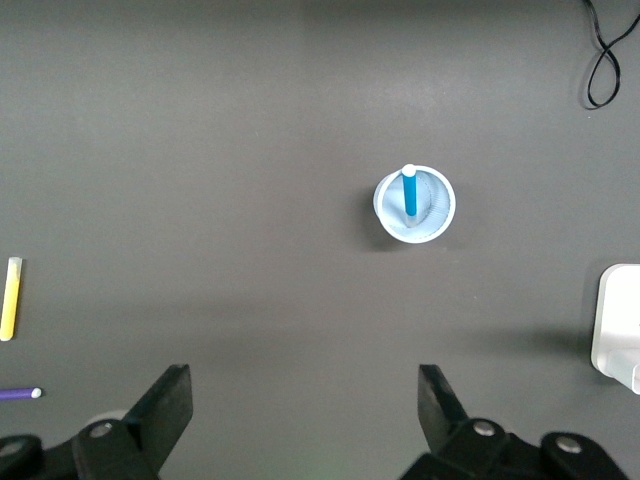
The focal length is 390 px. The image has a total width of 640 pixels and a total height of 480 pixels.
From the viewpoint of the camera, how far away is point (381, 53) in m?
0.513

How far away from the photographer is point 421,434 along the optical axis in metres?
0.602

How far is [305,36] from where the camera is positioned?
51.1 cm

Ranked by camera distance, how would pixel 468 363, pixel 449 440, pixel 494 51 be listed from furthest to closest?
pixel 468 363
pixel 494 51
pixel 449 440

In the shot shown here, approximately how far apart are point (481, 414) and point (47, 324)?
68.1 cm

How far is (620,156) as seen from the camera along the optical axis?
52.8cm

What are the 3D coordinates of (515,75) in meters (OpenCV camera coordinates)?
(0.258, -0.222, 0.514)

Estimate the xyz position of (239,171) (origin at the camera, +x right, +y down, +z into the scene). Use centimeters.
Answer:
(-11.6, -9.8, 54.2)

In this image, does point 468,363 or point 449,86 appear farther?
point 468,363

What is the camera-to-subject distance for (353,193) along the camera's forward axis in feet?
1.785

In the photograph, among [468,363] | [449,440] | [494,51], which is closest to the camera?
[449,440]

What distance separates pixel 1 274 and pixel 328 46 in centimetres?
58.3

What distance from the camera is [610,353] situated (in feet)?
1.818

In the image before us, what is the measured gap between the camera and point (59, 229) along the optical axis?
562 millimetres

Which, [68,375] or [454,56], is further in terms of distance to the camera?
[68,375]

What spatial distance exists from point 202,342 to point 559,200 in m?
0.559

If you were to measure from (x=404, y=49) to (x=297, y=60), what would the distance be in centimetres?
14.3

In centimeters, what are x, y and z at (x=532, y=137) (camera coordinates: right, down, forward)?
(28.8, -14.3, 52.6)

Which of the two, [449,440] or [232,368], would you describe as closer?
[449,440]

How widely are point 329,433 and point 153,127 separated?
0.527m

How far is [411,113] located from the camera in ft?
1.722

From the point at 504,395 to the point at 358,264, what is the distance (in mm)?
305

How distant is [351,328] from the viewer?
1.891 ft
